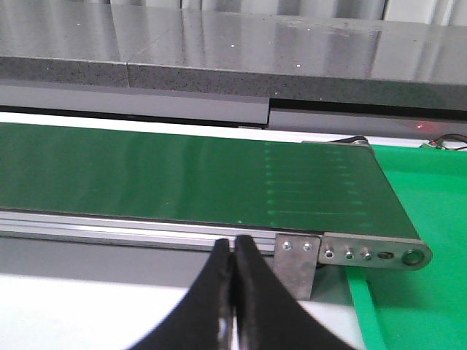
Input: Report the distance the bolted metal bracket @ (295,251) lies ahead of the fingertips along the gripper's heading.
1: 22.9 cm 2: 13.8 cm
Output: 2
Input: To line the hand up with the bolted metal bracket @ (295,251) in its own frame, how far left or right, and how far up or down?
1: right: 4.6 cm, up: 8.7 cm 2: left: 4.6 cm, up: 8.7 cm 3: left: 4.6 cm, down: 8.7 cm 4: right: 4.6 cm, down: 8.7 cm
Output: 4
